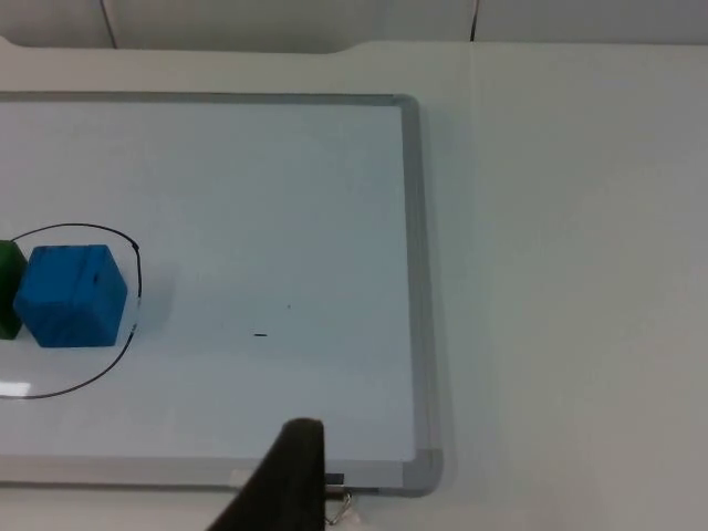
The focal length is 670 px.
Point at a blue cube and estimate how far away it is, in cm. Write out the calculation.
Location: (70, 299)
Edge pixels: (69, 246), (71, 346)
Apparent size = sqrt((71 - 69)**2 + (346 - 246)**2) = 100 px
True size ~ 6.7 cm
Depth = focal length * true size / apparent size = 670 * 6.7 / 100 = 44.9 cm
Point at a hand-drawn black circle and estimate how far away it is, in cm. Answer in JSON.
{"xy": [134, 243], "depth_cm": 51.9}
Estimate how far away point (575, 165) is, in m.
0.58
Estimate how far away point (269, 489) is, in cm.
9.1
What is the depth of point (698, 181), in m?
0.56
